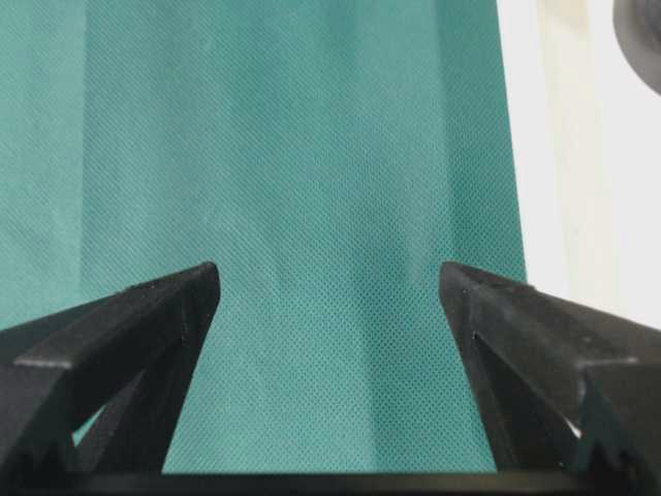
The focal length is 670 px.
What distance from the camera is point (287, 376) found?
217mm

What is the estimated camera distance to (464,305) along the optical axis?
5.43 inches

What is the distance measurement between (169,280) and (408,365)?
4.07 inches

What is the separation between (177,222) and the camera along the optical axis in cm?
22.7

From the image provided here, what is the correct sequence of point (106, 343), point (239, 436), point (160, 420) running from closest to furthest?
point (106, 343)
point (160, 420)
point (239, 436)

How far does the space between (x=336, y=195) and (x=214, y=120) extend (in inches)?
1.97

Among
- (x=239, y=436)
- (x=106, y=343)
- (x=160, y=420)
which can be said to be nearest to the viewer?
(x=106, y=343)

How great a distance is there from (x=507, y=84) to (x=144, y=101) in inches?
4.93

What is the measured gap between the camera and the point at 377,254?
221 mm

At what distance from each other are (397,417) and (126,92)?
0.144 m

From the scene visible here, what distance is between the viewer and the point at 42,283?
225mm

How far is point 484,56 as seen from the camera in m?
0.230

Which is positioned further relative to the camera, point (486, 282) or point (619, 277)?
point (619, 277)

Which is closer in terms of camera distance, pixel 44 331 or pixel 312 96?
pixel 44 331

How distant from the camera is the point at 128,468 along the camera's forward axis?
11.5cm

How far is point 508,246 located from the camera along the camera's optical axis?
219 millimetres

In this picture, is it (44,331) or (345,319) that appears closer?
(44,331)

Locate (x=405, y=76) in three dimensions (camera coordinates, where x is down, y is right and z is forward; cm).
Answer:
(-6.2, 2.7, 23.0)

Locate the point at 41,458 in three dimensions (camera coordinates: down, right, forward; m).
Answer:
(0.024, -0.034, 0.079)

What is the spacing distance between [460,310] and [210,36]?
0.483 feet

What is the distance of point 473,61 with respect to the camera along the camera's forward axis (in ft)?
0.754

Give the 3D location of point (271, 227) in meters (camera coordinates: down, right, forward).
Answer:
(-0.010, -0.018, 0.225)

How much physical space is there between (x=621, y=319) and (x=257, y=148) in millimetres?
149
